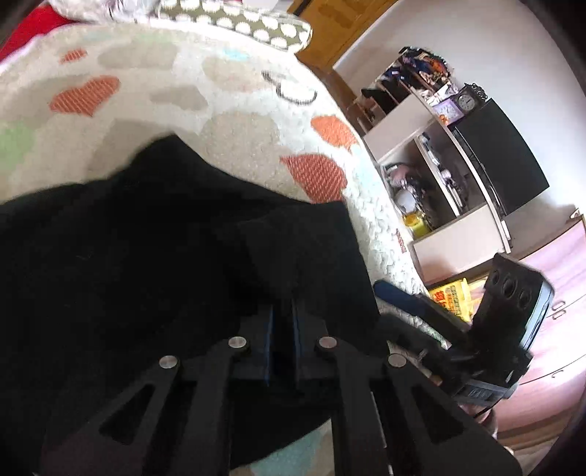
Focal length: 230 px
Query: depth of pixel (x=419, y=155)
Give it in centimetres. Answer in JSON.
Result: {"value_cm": 128.6}
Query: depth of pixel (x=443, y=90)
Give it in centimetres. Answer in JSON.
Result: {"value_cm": 107.6}
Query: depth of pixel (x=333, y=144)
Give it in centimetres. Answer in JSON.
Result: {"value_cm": 29.2}
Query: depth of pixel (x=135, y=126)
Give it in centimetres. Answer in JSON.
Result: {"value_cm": 15.9}
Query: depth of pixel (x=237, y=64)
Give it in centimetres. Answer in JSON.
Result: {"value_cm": 28.7}
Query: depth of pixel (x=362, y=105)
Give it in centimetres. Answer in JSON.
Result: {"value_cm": 183.5}
